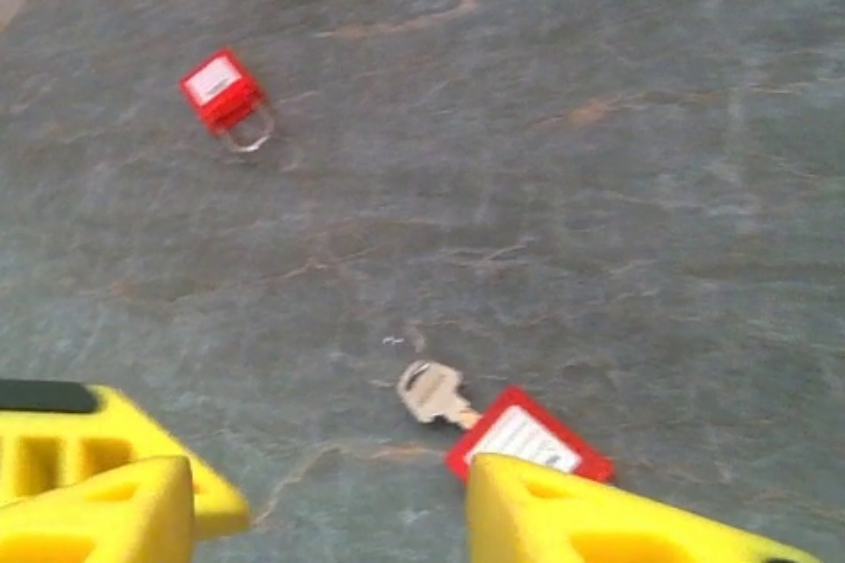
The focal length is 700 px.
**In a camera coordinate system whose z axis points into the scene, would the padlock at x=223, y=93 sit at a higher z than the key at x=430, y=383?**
yes

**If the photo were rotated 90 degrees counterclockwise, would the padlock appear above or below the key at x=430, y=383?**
below

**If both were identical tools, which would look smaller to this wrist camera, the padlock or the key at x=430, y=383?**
the padlock

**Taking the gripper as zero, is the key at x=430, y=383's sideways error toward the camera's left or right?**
right

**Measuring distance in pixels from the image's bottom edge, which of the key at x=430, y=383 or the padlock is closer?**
the key

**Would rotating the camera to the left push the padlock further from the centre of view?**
no

